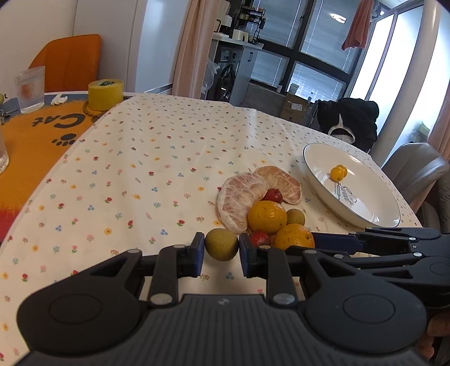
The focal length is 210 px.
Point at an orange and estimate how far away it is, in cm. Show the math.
Pixel: (267, 216)
Endpoints: (248, 212), (286, 222)
Apparent size = sqrt((286 - 248)**2 + (222 - 212)**2) = 39 px
True size ~ 3.9 cm
Depth = focal length * true size / apparent size = 210 * 3.9 / 39 = 21.0 cm
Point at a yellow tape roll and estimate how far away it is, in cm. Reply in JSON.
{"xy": [105, 92], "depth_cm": 33.8}
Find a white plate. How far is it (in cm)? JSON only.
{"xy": [361, 198], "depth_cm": 31.9}
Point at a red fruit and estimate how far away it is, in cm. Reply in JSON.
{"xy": [274, 194], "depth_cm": 24.6}
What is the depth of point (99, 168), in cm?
22.9
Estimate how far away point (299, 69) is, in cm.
232.8
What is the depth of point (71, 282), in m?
0.06
